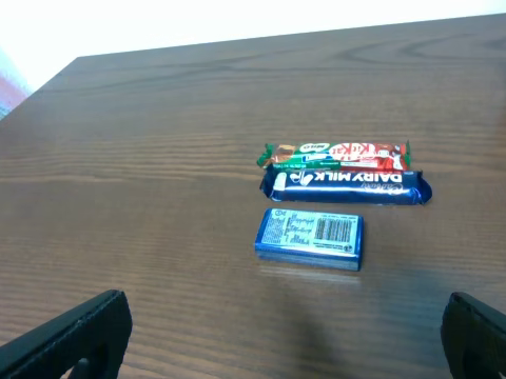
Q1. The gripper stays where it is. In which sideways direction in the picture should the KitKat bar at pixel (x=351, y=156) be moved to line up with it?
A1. Left

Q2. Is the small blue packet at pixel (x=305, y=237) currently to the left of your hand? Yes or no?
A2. No

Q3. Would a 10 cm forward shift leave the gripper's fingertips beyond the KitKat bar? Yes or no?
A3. No

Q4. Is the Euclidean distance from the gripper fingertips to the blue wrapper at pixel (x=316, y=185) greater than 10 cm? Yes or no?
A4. Yes

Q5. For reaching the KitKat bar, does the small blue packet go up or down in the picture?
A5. Up

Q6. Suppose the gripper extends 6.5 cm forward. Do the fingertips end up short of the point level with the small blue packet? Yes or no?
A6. Yes

